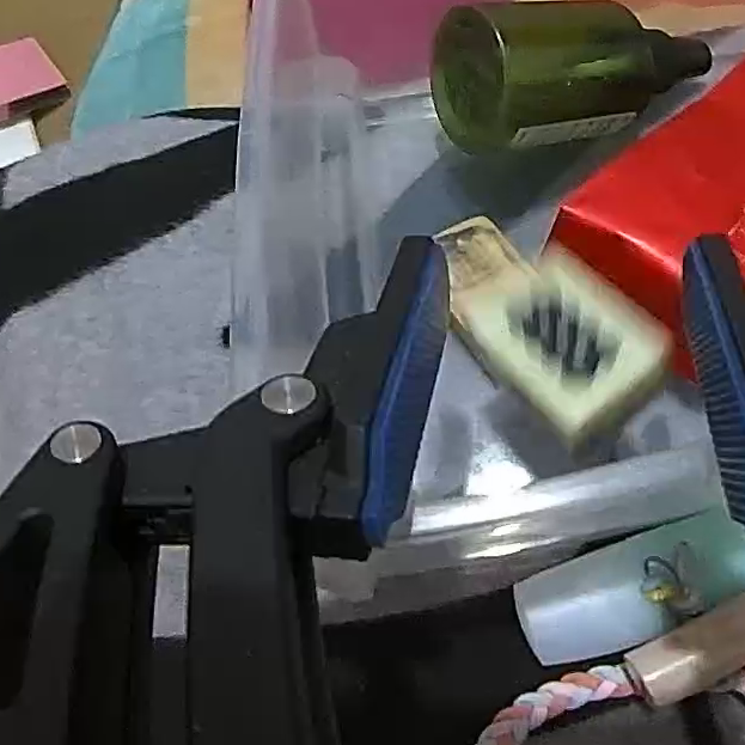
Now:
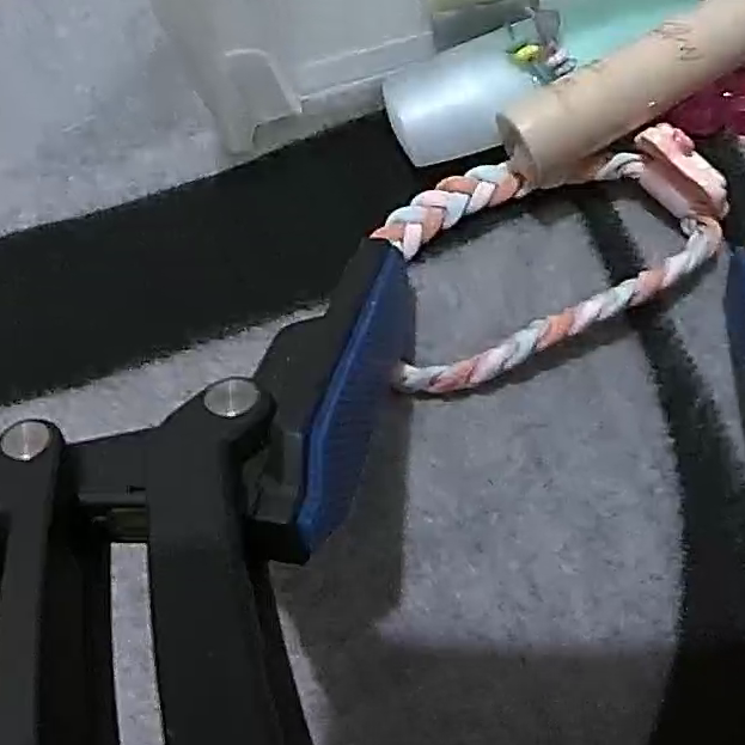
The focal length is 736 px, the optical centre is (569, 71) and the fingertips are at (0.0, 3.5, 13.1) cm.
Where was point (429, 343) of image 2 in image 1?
out of view
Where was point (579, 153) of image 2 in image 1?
[695, 690]
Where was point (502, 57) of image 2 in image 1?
[635, 588]
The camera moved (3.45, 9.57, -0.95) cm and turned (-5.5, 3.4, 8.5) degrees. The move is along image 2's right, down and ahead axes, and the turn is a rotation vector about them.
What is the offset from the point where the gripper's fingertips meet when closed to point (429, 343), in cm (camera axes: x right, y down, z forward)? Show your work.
In image 1: out of view, so can't triangulate
Estimated depth ≈ 12.0 cm
Right of the camera ≈ -2.4 cm
Down from the camera ≈ 4.7 cm
Offset = (right, down, depth) - fingertips = (-2.4, 4.7, 12.0) - (0.0, 3.5, 13.1) = (-2.4, 1.2, -1.1) cm
Is that point where the fingertips would close? maybe
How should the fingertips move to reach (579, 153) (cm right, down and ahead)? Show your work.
In image 1: (695, 690)
Lens distortion: too large to triangulate
Estimated depth ≈ 13.1 cm
Right of the camera = (x - centre x) * depth / focal length = (579 - 569) * 13.1 / 736 = 0.2 cm
Down from the camera = (y - centre y) * depth / focal length = (153 - 71) * 13.1 / 736 = 1.5 cm
Offset = (right, down, depth) - fingertips = (0.2, 1.5, 13.1) - (0.0, 3.5, 13.1) = (0.2, -2.0, 0.0) cm
Is that point where the fingertips would close? no
